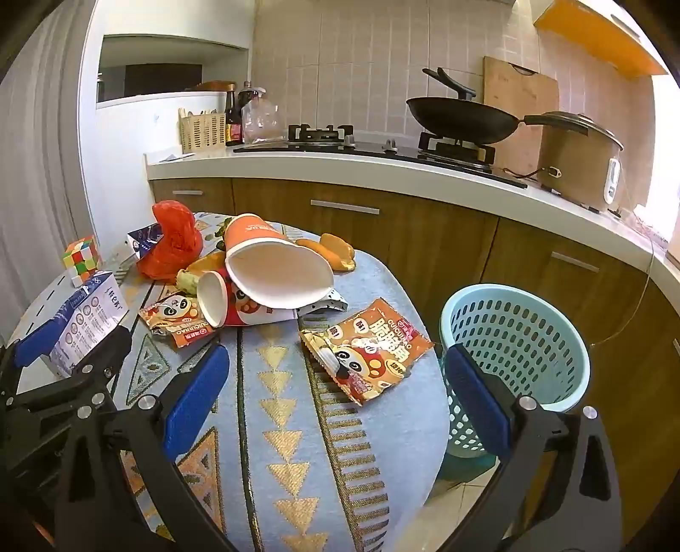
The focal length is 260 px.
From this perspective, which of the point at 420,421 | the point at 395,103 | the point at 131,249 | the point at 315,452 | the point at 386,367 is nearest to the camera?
the point at 315,452

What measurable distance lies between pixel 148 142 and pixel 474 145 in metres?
1.010

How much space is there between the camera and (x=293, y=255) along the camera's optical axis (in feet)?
0.660

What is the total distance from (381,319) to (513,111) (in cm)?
94.0

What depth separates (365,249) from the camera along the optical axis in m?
0.541

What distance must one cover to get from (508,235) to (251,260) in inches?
17.64

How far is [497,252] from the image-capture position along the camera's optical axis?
0.437 metres

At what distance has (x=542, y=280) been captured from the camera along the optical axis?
420 millimetres

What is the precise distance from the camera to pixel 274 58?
0.836m

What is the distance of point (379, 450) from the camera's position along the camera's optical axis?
0.153 meters

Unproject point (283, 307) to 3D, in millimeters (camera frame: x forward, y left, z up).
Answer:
(207, 45, -25)

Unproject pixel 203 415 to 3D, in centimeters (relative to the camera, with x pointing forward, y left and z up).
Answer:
(7.9, 5.1, -5.2)

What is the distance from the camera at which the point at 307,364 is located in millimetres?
213

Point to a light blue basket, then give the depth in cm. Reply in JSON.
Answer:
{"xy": [519, 340], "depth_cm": 41.6}

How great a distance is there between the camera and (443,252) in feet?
1.581

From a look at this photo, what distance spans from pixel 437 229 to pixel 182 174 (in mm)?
674

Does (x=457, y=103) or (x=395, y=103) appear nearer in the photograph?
(x=457, y=103)

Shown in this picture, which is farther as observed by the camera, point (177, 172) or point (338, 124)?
point (338, 124)
